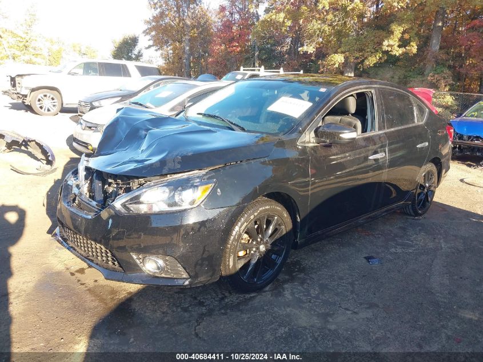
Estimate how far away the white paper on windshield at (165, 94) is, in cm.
781.2
